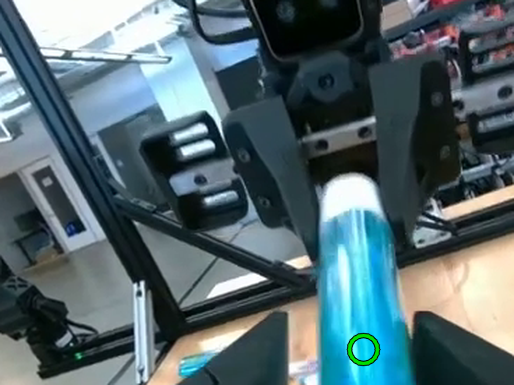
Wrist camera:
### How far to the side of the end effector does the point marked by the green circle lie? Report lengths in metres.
right by 0.002 m

